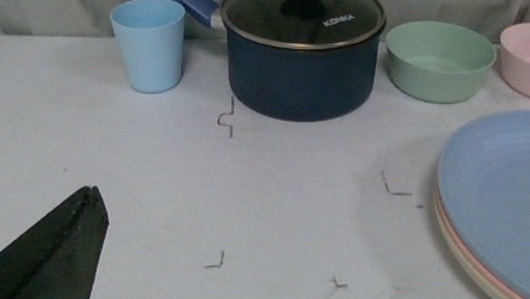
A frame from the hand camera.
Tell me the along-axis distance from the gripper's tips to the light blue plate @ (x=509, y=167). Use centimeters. 30.3 cm.
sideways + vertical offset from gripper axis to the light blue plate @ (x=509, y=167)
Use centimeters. 20.0 cm right, then 24.5 cm down.
